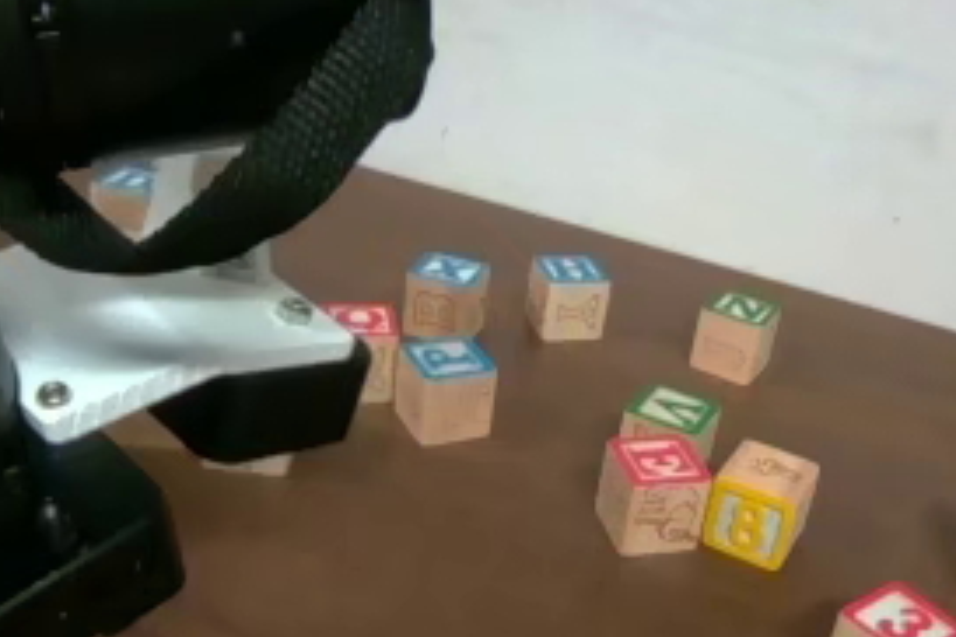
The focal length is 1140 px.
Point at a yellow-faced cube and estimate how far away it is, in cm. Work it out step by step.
Position in the image: (768, 484)
Edge pixels: (740, 555), (780, 450)
Apparent size = sqrt((780 - 740)**2 + (555 - 450)**2) = 112 px
Physical size ~ 4.0 cm
Depth = focal length * physical size / apparent size = 1140 * 4.0 / 112 = 40.7 cm
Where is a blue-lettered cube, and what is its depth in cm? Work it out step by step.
Position in the image: (446, 369)
Edge pixels: (446, 341), (446, 442)
Apparent size = 442 - 341 = 101 px
Physical size ~ 4.0 cm
Depth = focal length * physical size / apparent size = 1140 * 4.0 / 101 = 45.1 cm
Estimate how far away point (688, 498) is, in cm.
39.7
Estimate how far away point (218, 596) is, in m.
0.356
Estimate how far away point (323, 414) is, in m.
0.253
